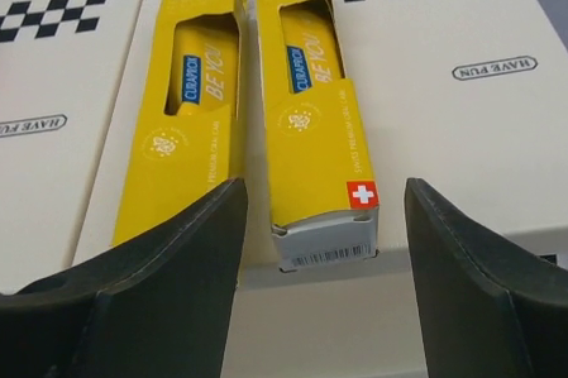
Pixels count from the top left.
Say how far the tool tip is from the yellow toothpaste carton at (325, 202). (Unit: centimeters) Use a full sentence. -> The distance from the fingertips to the yellow toothpaste carton at (325, 202) is 0.9 cm.
